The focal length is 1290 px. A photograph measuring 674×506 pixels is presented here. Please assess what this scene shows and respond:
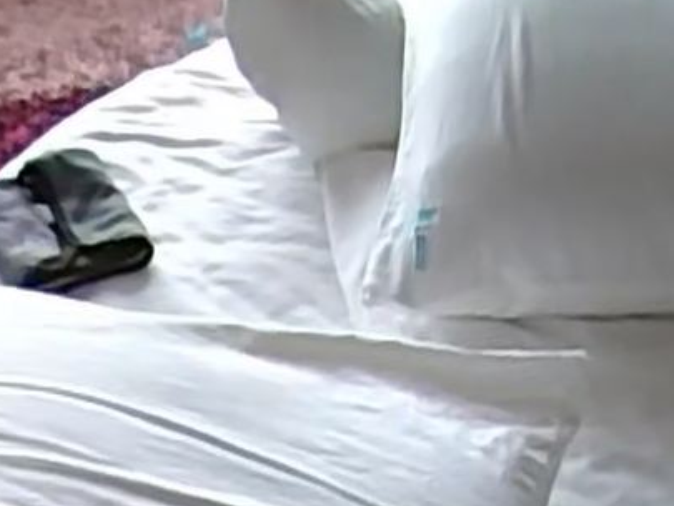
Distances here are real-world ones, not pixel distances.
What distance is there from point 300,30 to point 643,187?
357mm

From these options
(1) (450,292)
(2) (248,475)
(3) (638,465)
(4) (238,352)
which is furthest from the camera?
(1) (450,292)

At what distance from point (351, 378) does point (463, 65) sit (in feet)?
1.071

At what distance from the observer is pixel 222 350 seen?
694 millimetres

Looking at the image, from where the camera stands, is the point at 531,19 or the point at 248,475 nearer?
the point at 248,475

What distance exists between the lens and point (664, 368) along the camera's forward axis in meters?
0.864

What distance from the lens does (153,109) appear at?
3.845 feet

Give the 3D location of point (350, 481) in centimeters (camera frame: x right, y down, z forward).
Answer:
(0.7, 10.8, 61.9)

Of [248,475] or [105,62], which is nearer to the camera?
[248,475]

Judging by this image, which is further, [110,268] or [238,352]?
[110,268]

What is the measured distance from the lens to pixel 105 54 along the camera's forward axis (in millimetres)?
2242

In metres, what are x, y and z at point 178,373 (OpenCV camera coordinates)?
(-0.079, 0.060, 0.660)

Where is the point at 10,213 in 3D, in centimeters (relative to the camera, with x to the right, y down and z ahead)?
(-24.7, -3.1, 100.8)

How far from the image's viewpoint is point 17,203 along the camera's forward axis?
1.016 meters

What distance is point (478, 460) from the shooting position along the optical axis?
67.9 cm

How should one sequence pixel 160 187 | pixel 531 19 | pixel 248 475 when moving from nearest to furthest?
1. pixel 248 475
2. pixel 531 19
3. pixel 160 187

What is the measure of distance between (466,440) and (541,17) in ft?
1.327

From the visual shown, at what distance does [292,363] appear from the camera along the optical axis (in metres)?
0.704

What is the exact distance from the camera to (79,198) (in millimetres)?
1027

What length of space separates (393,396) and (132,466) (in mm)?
170

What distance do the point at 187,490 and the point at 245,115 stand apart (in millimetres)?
634

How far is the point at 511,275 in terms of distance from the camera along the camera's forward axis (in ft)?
2.863
